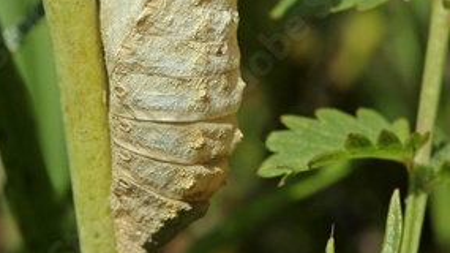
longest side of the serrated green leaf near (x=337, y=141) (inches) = 0.4
